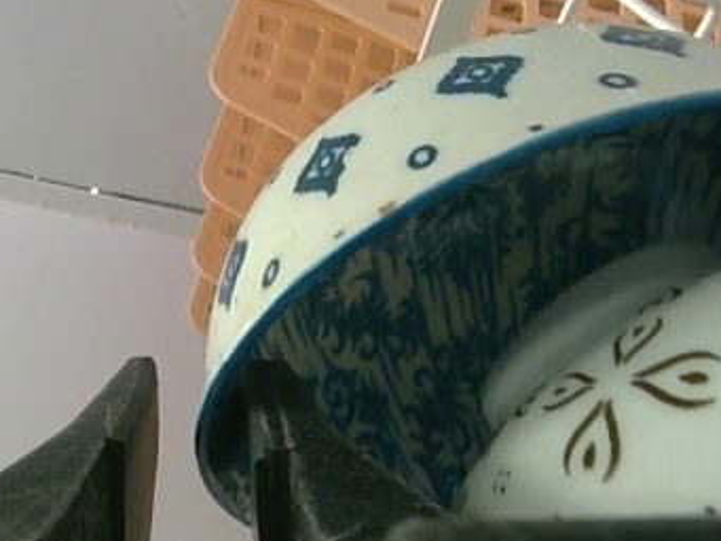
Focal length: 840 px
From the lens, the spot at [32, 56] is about 20.5 inches away.
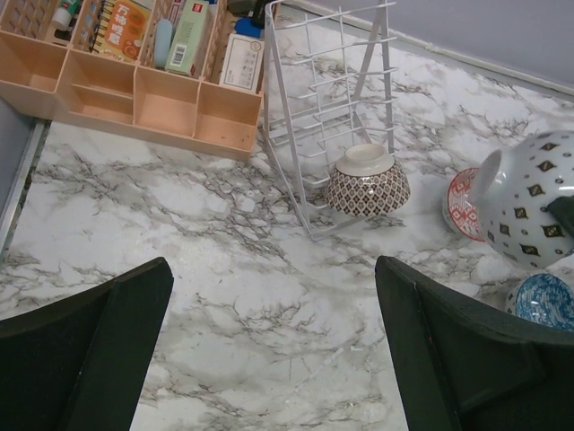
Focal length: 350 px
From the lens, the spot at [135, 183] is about 19.6 inches away.
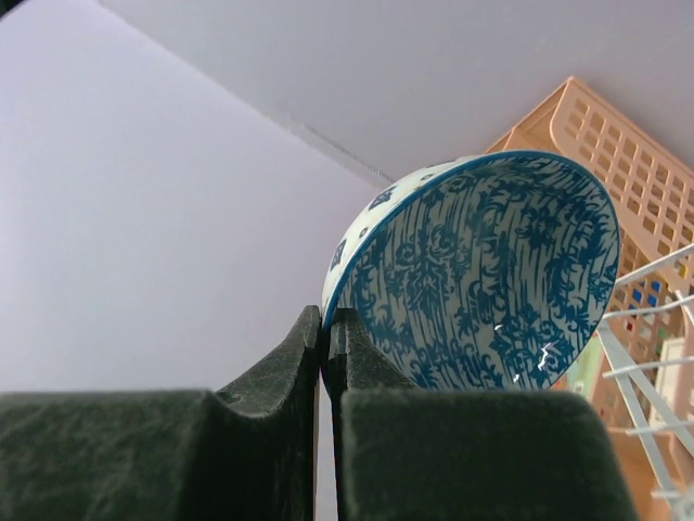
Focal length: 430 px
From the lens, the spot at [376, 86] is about 20.8 inches away.
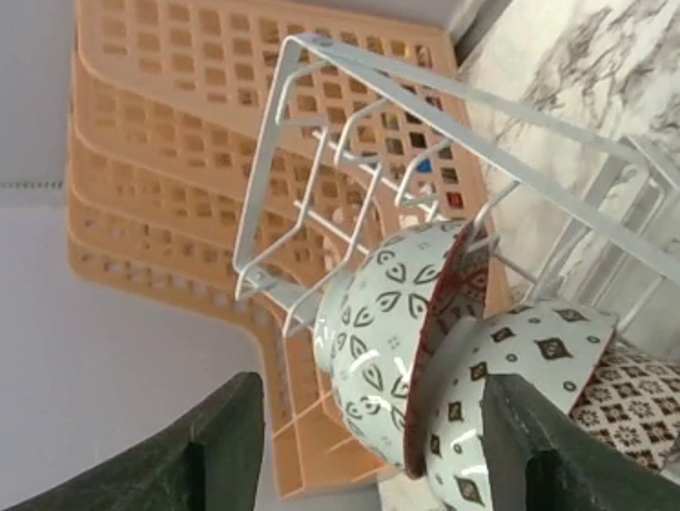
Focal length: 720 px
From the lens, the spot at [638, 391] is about 10.2 inches away.
